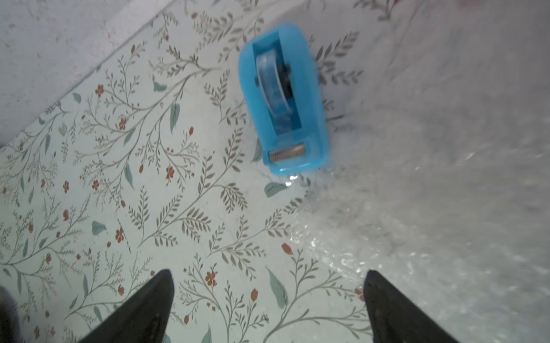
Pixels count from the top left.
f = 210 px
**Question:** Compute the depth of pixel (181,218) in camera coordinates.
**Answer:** around 22.1 cm

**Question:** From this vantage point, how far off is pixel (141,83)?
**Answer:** around 25.6 cm

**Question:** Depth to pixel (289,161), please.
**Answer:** around 14.0 cm

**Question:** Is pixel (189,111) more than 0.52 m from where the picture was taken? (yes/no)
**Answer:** no

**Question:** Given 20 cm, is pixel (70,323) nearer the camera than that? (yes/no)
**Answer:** no

